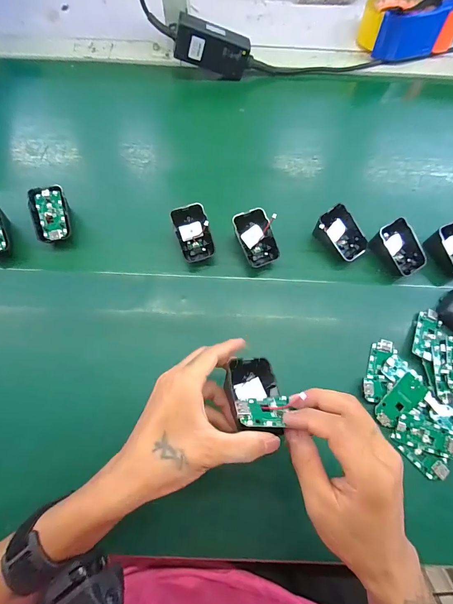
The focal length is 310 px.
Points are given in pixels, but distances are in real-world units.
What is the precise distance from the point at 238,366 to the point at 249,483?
0.700 ft

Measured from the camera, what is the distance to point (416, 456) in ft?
1.076

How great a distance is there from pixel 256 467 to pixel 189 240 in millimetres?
311

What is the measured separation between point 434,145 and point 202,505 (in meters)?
0.638

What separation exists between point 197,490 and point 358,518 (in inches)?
9.19

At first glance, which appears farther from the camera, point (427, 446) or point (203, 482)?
point (203, 482)

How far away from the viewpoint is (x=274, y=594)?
1.165 ft

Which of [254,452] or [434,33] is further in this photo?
[434,33]

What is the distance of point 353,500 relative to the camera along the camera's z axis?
0.206 metres

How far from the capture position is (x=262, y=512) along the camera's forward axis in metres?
0.384

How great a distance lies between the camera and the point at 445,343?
36.0 centimetres

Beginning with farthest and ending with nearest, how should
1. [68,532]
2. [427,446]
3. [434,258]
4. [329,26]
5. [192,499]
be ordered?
[329,26] > [434,258] > [192,499] > [427,446] > [68,532]

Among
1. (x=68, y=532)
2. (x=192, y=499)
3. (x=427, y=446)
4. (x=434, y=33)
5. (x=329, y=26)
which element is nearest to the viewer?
(x=68, y=532)

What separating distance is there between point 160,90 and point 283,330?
1.760 feet

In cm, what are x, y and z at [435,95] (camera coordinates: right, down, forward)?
(41.5, -40.9, 62.3)

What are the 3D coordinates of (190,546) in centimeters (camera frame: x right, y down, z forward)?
(-4.2, 28.9, 35.8)

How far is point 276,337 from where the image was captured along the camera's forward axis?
36.6cm

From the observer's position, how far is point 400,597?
21.1 centimetres

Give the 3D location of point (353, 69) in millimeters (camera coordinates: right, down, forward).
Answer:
(224, -410, 555)

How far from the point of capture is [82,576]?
22.3 cm

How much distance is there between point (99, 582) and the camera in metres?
0.219

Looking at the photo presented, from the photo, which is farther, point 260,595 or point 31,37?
point 31,37

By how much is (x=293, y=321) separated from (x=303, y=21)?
59.8 centimetres
